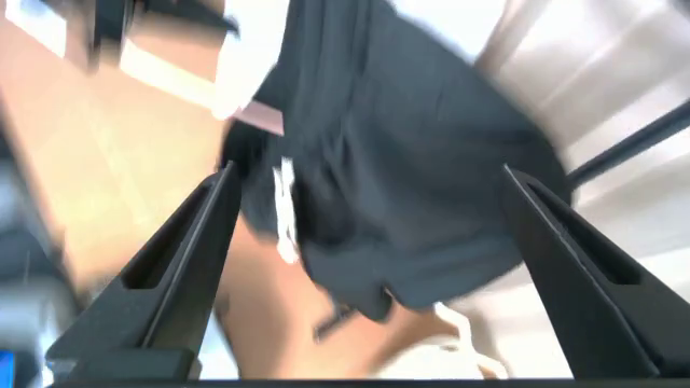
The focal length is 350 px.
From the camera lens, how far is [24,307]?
1.012ft
